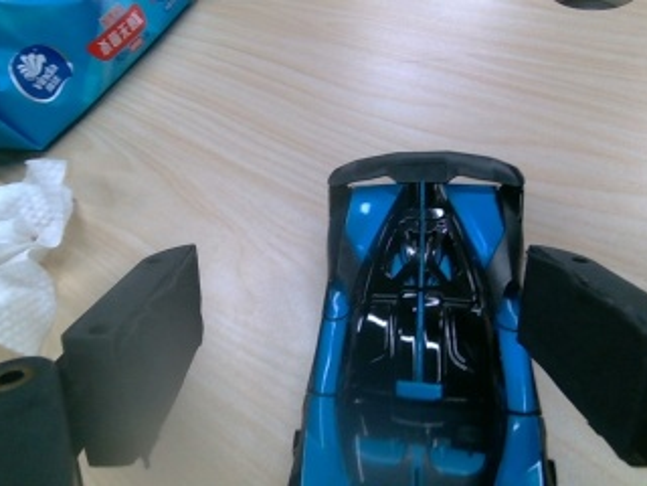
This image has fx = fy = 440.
* **3D dist point (170, 61) to the blue toy car seen at (421, 355):** 26.6 cm.
* **point (569, 185) distance from viewpoint:** 18.4 cm.
* **farther from lens, the blue toy car seen at (421, 355) or point (235, 86):** Point (235, 86).
* **shallower of point (241, 383) and point (322, 177):** Point (241, 383).
